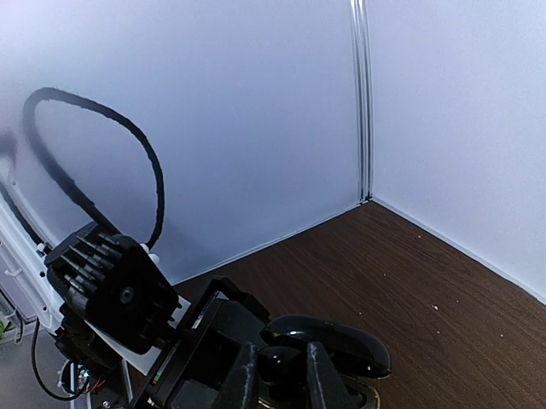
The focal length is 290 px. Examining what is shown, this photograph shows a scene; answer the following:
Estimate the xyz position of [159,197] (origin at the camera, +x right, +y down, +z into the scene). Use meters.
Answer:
(-0.240, -0.011, 0.561)

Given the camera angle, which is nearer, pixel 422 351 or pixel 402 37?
pixel 422 351

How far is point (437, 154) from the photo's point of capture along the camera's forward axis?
57.6 centimetres

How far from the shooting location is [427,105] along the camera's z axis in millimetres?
553

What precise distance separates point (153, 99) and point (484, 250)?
2.464ft

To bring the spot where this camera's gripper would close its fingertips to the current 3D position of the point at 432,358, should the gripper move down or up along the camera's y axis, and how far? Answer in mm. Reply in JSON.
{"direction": "down", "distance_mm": 188}

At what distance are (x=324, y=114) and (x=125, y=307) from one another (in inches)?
26.35

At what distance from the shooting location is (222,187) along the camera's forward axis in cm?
62.5

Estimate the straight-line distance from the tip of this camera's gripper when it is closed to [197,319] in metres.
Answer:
0.077

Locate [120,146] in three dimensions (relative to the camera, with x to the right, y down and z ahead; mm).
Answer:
(-295, -105, 485)

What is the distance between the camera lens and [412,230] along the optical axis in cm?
64.6

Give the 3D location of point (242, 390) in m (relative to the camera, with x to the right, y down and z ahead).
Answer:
(-0.009, 0.049, 0.064)

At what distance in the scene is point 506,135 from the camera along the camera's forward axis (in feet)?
1.340

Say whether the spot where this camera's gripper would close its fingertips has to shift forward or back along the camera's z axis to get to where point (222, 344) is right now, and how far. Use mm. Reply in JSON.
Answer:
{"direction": "forward", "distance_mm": 41}

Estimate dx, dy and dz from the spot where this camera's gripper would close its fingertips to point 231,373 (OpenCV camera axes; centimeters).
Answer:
(-1.4, -0.6, -2.1)

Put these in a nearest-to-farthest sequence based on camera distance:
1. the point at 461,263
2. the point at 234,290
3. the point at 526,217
the point at 234,290 < the point at 526,217 < the point at 461,263

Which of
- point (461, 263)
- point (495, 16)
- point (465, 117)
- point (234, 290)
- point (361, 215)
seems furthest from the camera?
point (361, 215)

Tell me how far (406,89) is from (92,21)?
0.663 m

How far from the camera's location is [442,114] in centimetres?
52.7

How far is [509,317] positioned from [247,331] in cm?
52.1

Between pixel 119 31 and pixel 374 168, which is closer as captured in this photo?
pixel 119 31

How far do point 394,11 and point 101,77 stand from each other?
0.624 metres

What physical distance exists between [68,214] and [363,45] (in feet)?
2.545

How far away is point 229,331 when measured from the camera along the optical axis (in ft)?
0.437

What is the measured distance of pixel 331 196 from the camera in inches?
31.58

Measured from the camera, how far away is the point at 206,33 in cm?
47.8

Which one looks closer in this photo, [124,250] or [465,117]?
[124,250]
